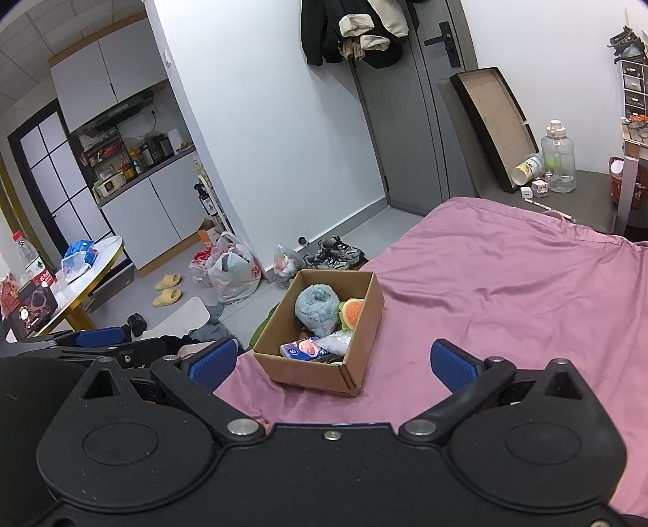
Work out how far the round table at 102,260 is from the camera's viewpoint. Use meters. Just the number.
0.67
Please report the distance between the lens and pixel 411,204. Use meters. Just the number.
1.81
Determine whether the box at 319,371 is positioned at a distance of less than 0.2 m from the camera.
No
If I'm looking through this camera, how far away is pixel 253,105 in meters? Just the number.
1.28
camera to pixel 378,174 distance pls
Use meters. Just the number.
1.86
